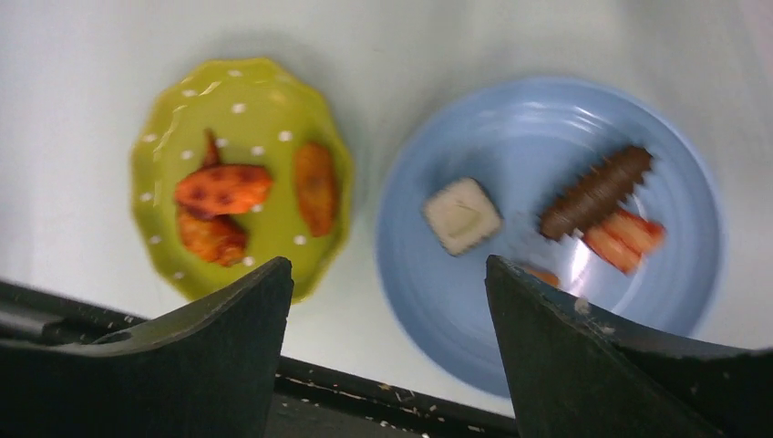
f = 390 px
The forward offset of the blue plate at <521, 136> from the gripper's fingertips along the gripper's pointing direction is 4.6 inches.
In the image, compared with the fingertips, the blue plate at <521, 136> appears higher.
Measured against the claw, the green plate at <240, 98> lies left.
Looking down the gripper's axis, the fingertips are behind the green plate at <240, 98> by 7.1 inches.
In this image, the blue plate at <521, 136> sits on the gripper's right.
